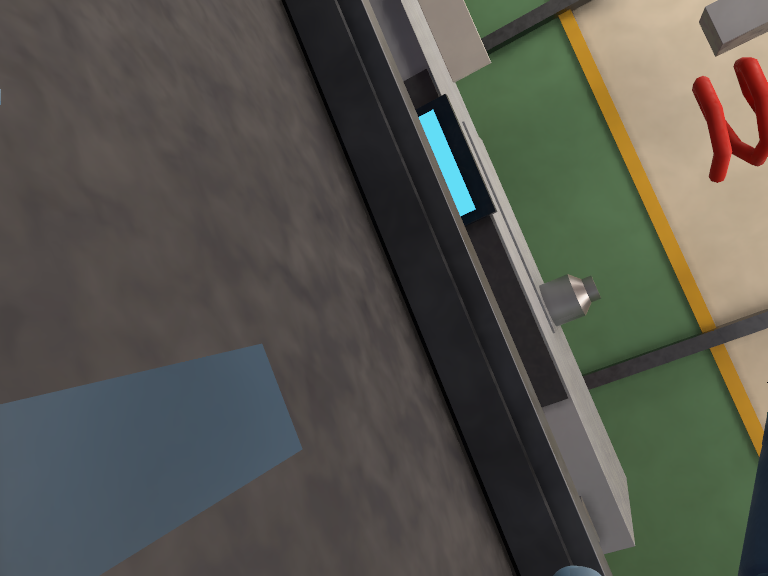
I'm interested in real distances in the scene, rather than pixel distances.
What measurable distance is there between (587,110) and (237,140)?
14.077 ft

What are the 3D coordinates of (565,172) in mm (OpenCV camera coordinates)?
(1289, -820, 4450)

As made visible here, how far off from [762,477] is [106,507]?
96mm

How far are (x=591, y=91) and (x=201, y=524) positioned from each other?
4.584 m

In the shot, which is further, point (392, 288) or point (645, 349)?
point (645, 349)

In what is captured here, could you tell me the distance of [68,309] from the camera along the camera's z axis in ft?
0.998

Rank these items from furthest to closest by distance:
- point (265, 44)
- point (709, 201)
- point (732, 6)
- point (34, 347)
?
point (709, 201), point (732, 6), point (265, 44), point (34, 347)

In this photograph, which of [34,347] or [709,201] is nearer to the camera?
[34,347]

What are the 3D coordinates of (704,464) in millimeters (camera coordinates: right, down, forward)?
(2160, 1190, 4225)

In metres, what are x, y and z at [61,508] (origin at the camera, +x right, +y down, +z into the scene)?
(-0.050, 0.034, 0.097)

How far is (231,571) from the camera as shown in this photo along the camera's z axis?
33.2cm

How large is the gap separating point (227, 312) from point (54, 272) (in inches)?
5.30

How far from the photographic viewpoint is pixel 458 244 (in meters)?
0.769

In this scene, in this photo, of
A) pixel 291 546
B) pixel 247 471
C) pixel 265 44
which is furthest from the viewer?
pixel 265 44

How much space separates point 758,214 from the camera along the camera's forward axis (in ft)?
13.442

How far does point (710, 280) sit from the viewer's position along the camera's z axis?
13.785 ft

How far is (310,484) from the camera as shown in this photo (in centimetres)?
43.4

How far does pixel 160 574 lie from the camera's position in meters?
0.291

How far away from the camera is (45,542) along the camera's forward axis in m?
0.093

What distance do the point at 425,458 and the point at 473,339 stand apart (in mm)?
168

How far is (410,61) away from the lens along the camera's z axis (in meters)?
2.257

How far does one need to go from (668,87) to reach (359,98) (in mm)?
4126

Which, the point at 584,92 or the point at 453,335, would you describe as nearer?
the point at 453,335
